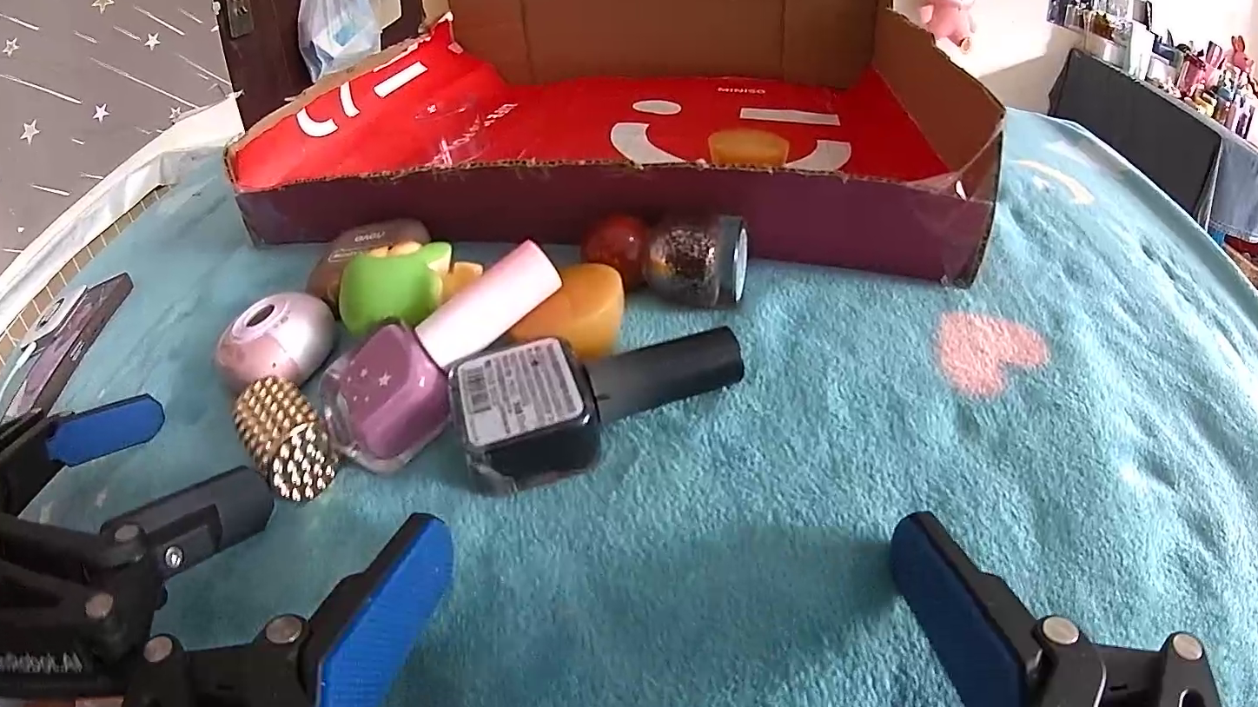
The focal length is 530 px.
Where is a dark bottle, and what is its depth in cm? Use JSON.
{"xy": [530, 406], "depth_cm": 12.2}
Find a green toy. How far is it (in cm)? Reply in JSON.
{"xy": [386, 285], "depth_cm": 14.2}
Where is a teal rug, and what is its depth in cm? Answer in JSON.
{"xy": [675, 673], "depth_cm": 9.4}
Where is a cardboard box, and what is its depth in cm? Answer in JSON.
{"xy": [656, 65], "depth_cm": 37.5}
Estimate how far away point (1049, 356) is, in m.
0.15
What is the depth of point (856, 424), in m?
0.14
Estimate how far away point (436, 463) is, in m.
0.13
